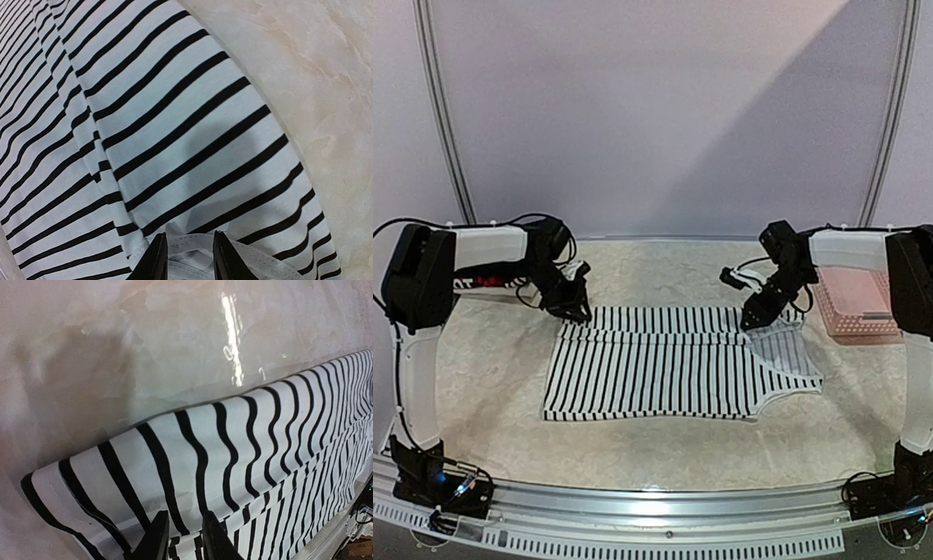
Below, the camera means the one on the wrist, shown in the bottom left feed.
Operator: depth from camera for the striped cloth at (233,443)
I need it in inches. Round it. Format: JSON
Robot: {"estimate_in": 4}
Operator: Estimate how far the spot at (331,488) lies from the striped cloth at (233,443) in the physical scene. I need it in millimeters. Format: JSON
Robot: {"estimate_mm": 244}
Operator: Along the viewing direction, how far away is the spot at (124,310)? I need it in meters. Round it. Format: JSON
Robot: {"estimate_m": 0.08}
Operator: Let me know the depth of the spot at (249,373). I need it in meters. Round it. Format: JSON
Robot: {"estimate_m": 0.11}
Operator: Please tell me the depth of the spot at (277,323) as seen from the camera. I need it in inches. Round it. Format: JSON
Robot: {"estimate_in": 4}
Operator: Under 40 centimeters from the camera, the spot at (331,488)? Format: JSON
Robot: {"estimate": true}
